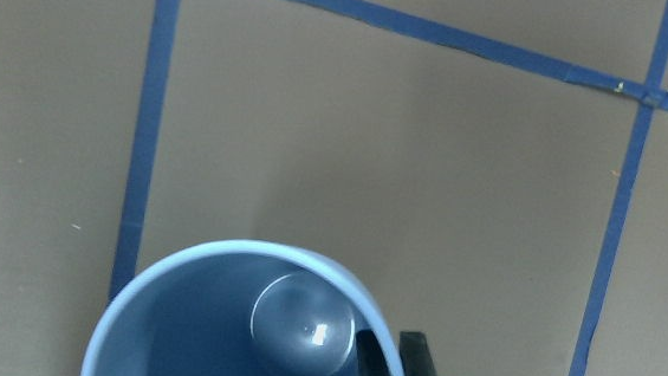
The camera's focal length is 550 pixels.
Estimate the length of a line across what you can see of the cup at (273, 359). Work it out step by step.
Physical size ≈ 8.5 cm
Edges: (82, 368), (397, 354)
Size in pixels = sqrt((397 - 82)^2 + (368 - 354)^2) = 315 px
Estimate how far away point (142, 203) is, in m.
0.247
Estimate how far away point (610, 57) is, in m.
0.281
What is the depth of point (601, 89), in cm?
28.2
